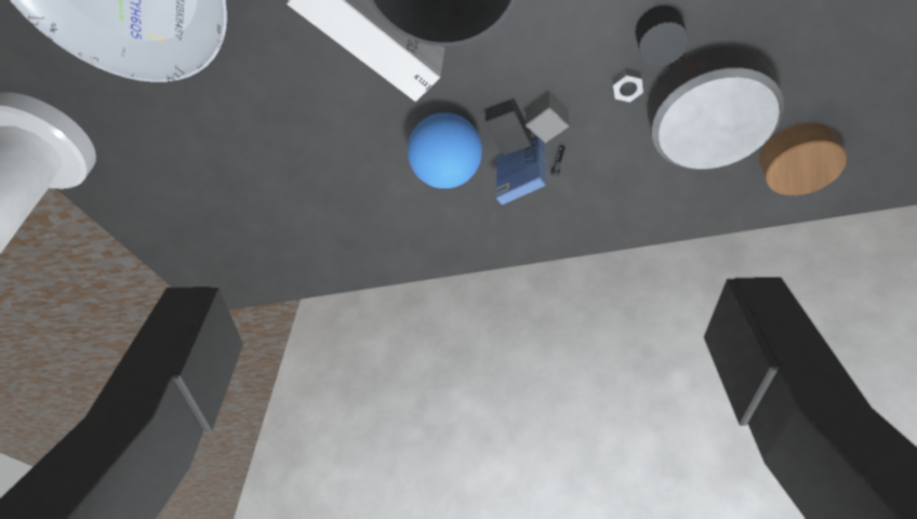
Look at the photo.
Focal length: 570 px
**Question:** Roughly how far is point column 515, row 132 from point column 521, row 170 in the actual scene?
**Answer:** 2.9 cm

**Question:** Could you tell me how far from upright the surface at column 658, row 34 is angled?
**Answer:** 90°

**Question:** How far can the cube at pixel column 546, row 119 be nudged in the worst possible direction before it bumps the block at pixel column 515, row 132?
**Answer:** 0.4 cm

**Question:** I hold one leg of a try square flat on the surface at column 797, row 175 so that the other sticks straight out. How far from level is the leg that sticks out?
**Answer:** 90°

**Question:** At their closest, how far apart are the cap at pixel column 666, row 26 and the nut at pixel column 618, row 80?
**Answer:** 1.8 cm

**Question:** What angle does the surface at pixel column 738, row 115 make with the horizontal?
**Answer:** 0°

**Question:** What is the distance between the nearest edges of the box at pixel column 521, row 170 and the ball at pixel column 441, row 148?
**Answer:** 1.9 cm

